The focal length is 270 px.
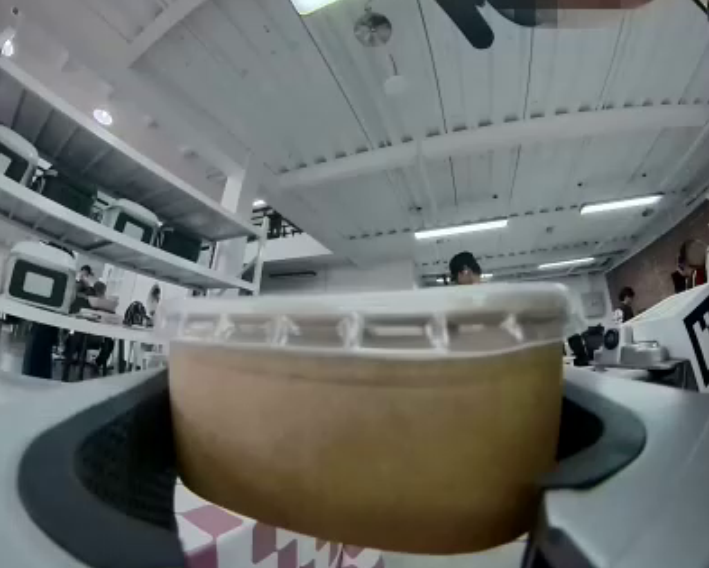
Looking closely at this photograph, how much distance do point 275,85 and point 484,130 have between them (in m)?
1.981

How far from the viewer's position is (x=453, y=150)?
91.68 inches

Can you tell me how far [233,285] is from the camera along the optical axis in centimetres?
187.2

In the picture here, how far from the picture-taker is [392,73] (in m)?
1.713

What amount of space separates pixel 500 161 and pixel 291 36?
2526 mm

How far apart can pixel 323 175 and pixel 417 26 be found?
5.799 feet

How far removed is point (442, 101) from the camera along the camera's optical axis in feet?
6.470

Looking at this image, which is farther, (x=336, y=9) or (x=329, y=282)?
(x=329, y=282)

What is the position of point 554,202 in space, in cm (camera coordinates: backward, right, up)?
(-346.7, 307.6, 114.7)

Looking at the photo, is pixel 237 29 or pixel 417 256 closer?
pixel 237 29

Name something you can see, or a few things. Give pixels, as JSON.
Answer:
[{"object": "container", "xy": [365, 419]}]

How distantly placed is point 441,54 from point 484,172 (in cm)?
168.9

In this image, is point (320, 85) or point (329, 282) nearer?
point (320, 85)

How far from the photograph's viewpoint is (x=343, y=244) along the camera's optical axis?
4.873 meters

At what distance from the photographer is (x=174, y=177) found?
135.8 cm

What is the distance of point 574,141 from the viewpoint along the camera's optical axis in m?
2.216

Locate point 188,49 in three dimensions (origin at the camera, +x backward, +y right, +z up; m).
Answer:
(-1.404, -1.290, 1.720)

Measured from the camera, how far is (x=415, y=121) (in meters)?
2.220
